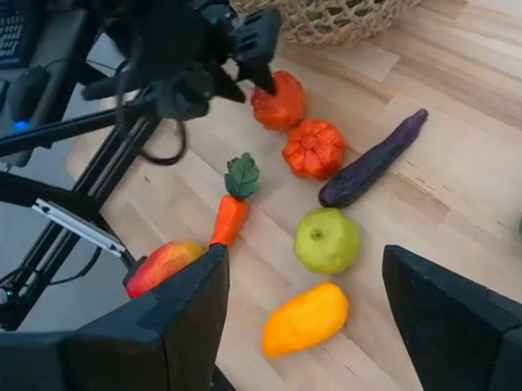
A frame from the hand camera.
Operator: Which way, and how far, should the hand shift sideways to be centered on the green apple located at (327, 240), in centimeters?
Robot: Right 4.3 cm
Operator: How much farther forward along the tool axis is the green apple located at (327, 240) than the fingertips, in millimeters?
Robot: 243 mm
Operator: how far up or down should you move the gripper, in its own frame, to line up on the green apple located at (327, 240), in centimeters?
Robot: Down 12.0 cm
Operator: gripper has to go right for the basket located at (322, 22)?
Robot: Yes
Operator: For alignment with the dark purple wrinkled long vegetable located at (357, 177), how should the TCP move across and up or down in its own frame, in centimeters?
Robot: Right 8.3 cm, down 6.8 cm
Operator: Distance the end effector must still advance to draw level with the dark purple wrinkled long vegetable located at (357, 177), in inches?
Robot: 11.9 in
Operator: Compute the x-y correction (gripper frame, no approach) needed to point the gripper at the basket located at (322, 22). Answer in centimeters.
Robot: Right 3.9 cm, up 10.3 cm
